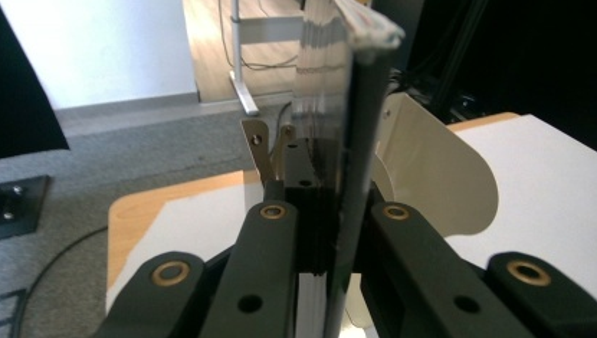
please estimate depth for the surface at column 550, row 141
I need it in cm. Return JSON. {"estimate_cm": 57.4}
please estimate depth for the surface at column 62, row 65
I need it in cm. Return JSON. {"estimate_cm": 138.6}
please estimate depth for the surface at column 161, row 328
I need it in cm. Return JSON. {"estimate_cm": 4.8}
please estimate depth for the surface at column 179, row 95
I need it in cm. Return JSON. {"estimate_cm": 170.3}
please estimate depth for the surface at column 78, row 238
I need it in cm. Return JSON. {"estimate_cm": 109.2}
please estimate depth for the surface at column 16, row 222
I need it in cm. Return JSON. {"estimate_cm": 109.9}
